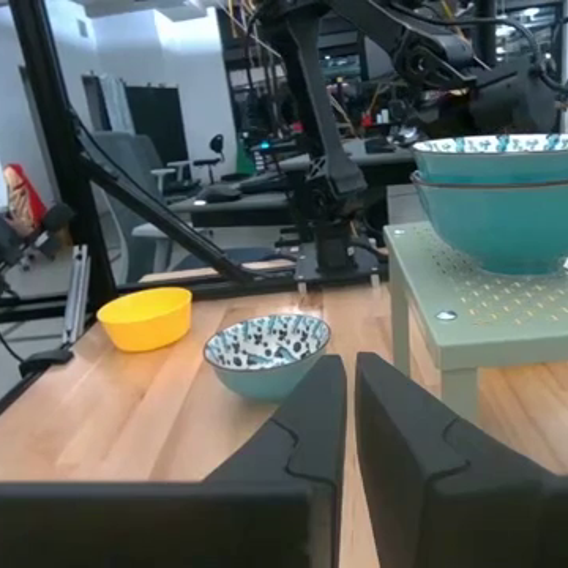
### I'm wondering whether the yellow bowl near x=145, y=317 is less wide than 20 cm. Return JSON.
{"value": true}

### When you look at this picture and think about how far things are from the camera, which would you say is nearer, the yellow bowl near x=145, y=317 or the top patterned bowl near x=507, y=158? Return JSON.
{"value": "top patterned bowl"}

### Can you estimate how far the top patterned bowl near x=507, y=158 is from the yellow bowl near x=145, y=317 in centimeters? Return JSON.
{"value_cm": 47.9}

